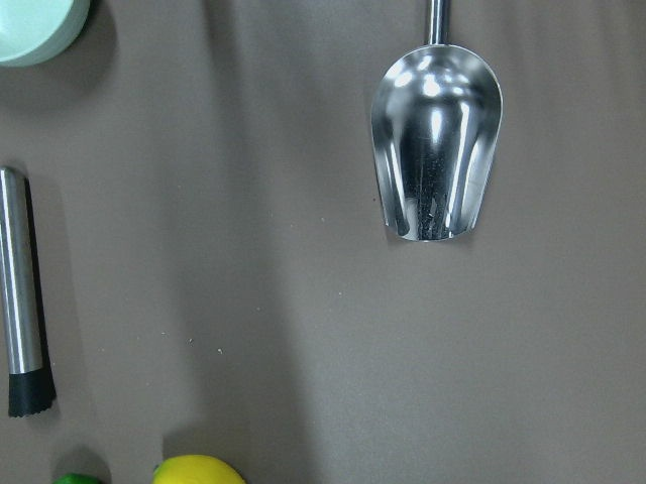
Please report the distance between the lens and the metal scoop at pixel [436, 141]. Give it in millimetres.
=> 354 millimetres, roughly.
Estimate the distance that separates the metal scoop at pixel [436, 141] and the spot at pixel [265, 83]. Give it in millimetres.
=> The distance is about 149 millimetres.
What's the range from the camera to the spot at pixel [265, 83] in millimetres?
=> It's 388 millimetres away.
What depth does the camera see the spot at pixel [41, 298] at in millimetres?
=> Maybe 402 millimetres.
Find the depth of the spot at pixel [529, 112]. Give it in millimetres.
=> Approximately 376 millimetres.
camera to the spot at pixel [396, 197] distance pls
Give it in millimetres.
=> Roughly 367 millimetres from the viewpoint.
